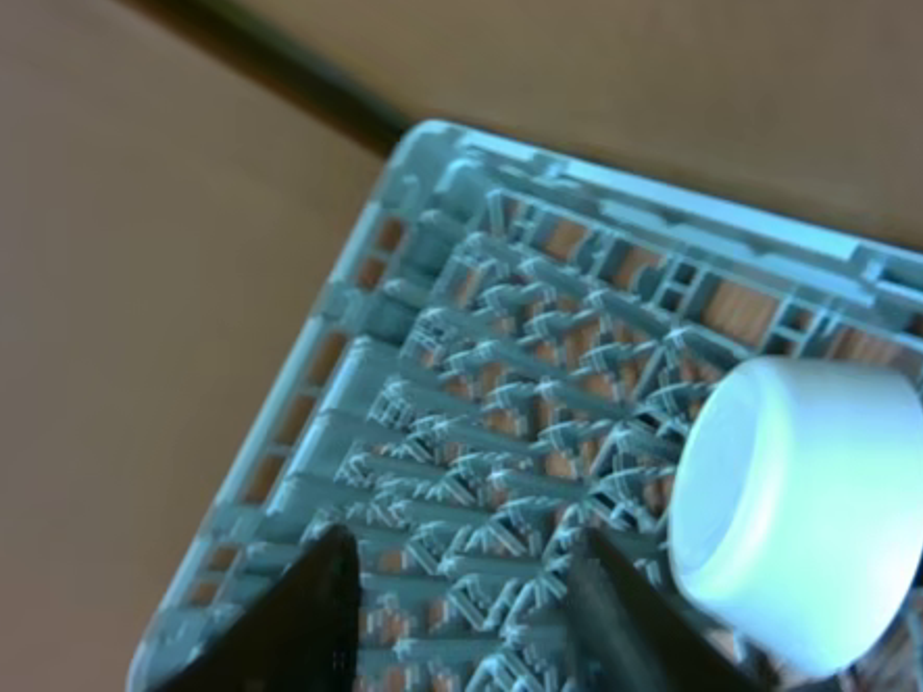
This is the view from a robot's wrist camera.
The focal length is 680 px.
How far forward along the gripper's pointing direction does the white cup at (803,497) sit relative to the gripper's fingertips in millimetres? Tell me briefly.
Roughly 116 mm.

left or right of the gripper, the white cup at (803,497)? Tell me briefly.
My answer: right.

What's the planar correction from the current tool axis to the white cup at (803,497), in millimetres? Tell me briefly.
Go 119 mm to the right and 84 mm down.

